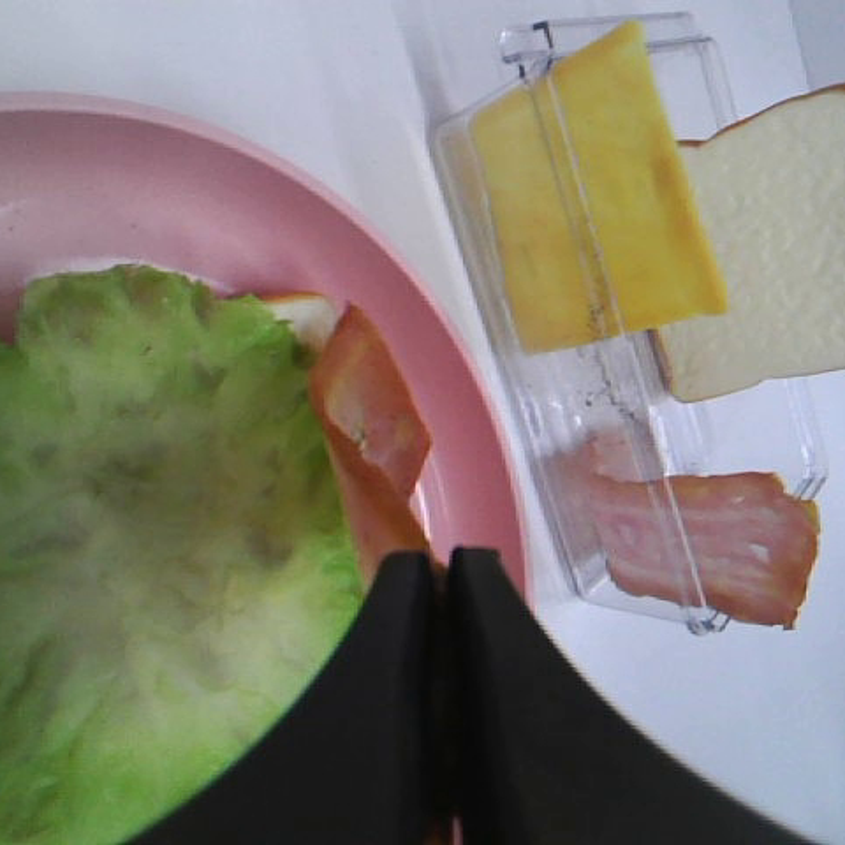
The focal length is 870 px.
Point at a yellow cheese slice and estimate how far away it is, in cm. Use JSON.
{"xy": [604, 250], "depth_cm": 25.3}
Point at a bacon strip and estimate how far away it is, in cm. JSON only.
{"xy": [754, 536], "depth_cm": 25.2}
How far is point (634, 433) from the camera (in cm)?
27.1
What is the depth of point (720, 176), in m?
0.332
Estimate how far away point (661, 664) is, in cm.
36.0
